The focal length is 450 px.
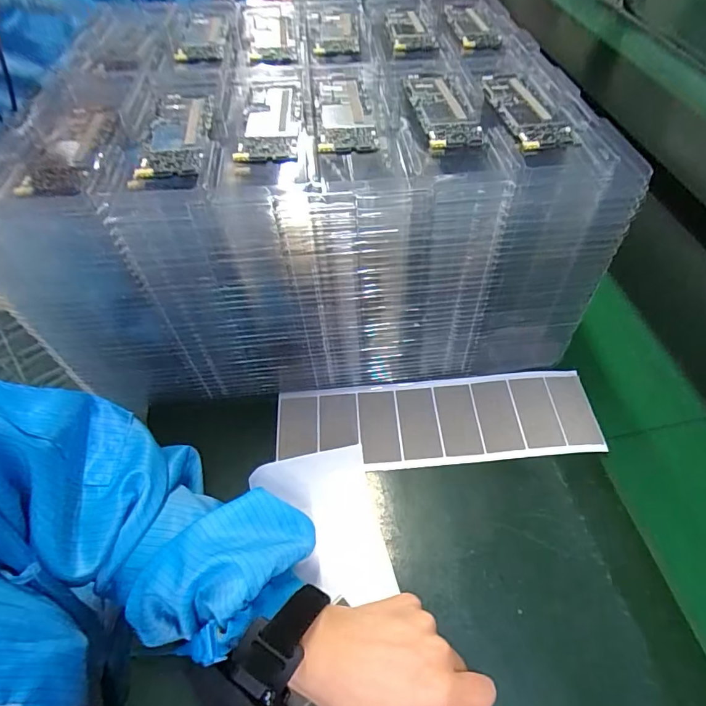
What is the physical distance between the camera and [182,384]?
0.411 m

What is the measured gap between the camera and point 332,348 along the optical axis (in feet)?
1.274

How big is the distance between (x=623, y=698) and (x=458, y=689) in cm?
12.4

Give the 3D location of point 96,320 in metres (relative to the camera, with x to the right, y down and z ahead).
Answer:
(-0.188, -0.022, 0.353)

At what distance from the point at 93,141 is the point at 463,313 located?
0.319 meters

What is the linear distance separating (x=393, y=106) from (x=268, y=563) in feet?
1.168

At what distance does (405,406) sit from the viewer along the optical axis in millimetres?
440

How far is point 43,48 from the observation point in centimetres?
75.5

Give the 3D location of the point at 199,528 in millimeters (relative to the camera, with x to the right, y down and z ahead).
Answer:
(-97, 113, 289)

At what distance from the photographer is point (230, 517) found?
0.296 metres

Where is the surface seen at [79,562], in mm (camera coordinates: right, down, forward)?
(-172, 133, 289)

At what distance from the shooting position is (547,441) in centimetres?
38.5

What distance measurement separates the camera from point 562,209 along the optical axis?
0.998 ft

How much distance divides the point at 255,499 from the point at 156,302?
158 millimetres

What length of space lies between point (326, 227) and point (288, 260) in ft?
0.117

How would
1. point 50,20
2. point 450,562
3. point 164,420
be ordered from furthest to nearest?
1. point 50,20
2. point 164,420
3. point 450,562

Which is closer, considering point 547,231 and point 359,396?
point 547,231

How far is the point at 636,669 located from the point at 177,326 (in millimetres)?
408

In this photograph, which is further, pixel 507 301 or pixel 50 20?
pixel 50 20

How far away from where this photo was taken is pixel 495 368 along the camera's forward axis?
0.428m

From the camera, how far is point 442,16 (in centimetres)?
53.7

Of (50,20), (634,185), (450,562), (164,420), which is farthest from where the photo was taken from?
(50,20)

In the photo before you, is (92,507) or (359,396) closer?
(92,507)
